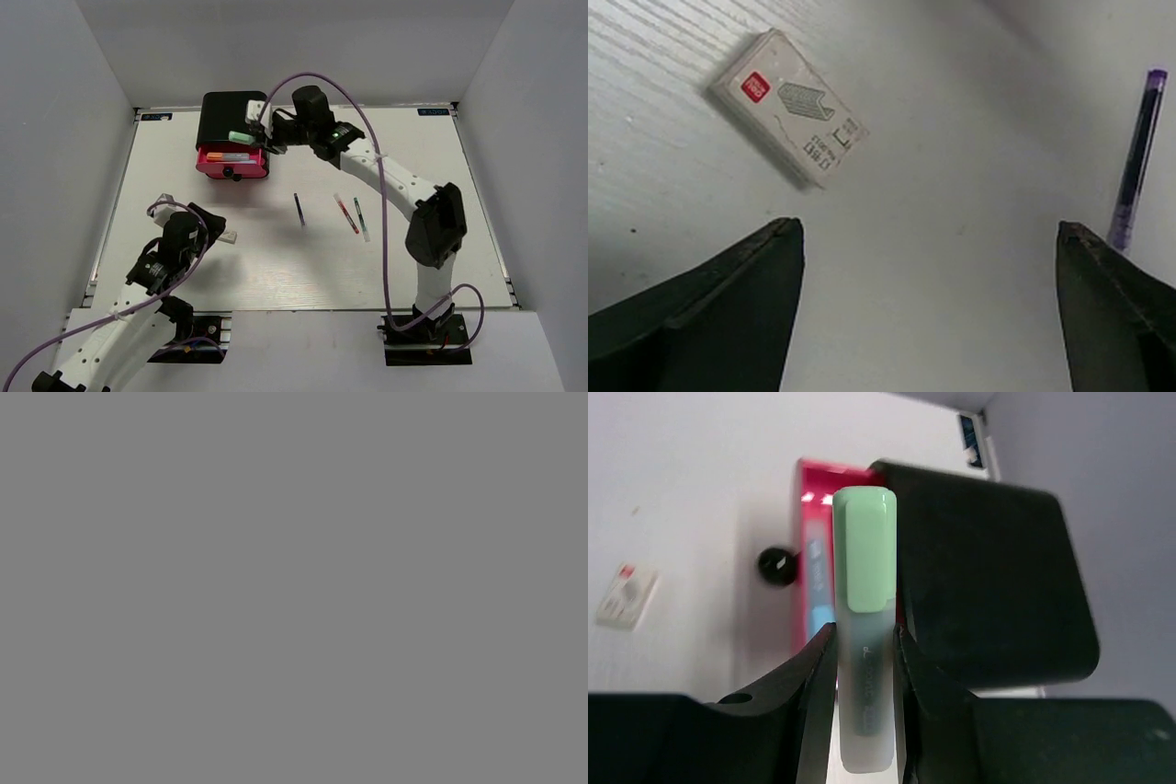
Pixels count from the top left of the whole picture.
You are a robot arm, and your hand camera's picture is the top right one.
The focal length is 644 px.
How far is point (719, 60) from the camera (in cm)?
23.2
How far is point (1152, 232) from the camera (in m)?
0.41
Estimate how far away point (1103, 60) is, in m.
0.36
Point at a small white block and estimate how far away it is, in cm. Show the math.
Location: (788, 107)
Edges: (741, 55), (843, 157)
Span in pixels = sqrt((843 - 741)^2 + (157 - 55)^2) = 144 px
True span ≈ 5.3 cm
Depth = focal length * true span / span in pixels = 644 * 5.3 / 144 = 23.7 cm
